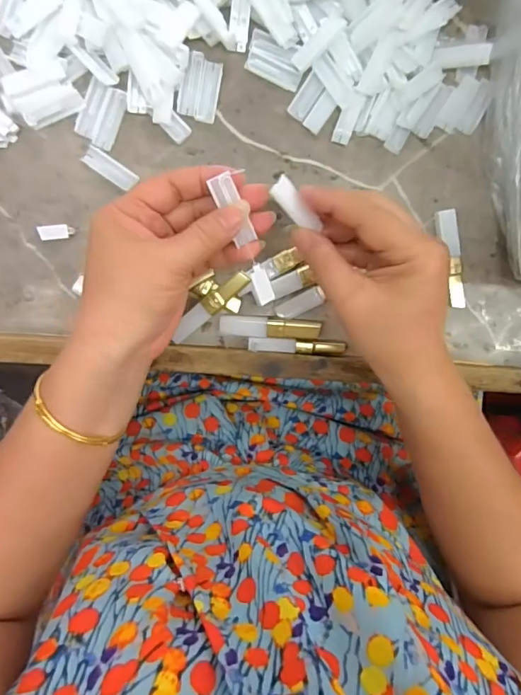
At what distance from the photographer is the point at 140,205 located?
0.261 meters

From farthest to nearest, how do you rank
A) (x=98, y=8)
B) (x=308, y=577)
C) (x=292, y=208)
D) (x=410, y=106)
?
(x=410, y=106), (x=98, y=8), (x=292, y=208), (x=308, y=577)

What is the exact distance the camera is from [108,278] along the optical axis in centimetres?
24.6

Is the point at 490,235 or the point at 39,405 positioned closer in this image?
the point at 39,405

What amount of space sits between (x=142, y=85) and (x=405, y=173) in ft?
0.672

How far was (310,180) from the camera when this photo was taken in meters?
0.360

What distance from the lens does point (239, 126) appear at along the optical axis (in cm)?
35.5

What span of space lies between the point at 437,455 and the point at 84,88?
0.353 m

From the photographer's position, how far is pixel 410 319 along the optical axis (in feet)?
0.844

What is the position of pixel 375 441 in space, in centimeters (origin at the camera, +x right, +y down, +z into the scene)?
(10.3, 8.5, 42.6)

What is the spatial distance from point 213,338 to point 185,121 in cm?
16.2

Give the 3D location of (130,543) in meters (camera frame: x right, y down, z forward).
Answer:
(-0.074, 0.112, 0.270)

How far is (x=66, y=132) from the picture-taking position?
1.129 ft

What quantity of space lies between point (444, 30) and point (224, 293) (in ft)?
0.840

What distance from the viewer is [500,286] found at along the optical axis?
1.244 ft

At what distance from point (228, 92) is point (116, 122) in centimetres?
8.6

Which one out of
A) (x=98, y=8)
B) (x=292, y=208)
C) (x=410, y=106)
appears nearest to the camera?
(x=292, y=208)

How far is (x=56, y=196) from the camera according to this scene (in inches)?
13.75

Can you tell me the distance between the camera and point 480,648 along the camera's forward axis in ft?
0.781

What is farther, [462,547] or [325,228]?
[462,547]

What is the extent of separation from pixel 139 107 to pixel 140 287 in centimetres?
17.5

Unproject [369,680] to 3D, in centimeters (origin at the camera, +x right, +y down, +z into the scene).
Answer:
(4.7, 14.4, 20.5)

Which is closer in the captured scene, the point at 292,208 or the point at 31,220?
the point at 292,208
